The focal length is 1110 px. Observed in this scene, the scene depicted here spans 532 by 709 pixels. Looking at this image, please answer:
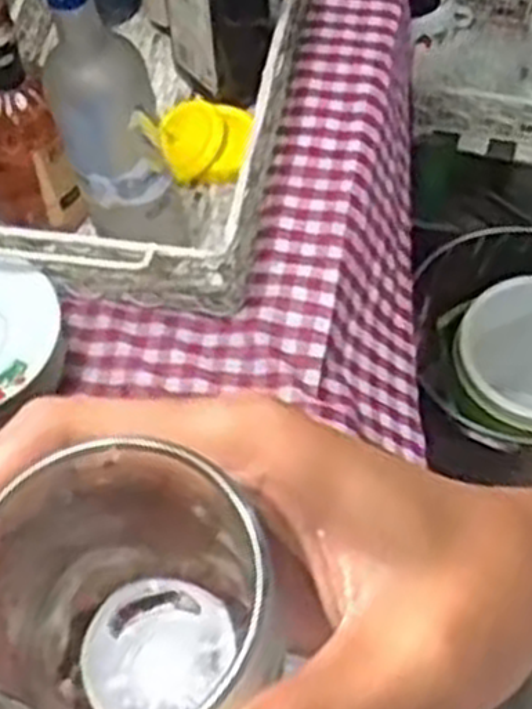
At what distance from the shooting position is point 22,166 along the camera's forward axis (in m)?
0.89

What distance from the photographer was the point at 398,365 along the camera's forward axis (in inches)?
38.62

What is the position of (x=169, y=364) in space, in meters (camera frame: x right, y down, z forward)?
(-0.077, 0.007, 0.884)

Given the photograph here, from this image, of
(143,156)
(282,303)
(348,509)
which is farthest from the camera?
(282,303)

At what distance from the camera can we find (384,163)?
1033mm

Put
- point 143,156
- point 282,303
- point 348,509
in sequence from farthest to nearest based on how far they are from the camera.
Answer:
point 282,303 > point 143,156 > point 348,509

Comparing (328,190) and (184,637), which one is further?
(328,190)

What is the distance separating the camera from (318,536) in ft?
0.73

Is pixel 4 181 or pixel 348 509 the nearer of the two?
pixel 348 509

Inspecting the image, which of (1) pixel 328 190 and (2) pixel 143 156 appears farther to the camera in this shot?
(1) pixel 328 190

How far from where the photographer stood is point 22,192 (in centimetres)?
91.0

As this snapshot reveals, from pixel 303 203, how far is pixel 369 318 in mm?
116

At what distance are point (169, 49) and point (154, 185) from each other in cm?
29.3

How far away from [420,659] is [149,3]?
37.21 inches

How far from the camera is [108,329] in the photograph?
0.91 metres

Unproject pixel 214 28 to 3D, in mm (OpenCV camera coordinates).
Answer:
(-45, -285, 949)

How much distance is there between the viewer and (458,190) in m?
1.78

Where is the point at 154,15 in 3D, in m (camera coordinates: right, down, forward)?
(-0.110, -0.332, 1.062)

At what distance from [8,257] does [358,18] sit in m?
0.46

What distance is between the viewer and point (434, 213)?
1.82 meters

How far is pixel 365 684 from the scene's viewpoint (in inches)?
7.87

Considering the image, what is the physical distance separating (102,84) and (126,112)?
0.03m

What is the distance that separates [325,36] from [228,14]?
0.15 m
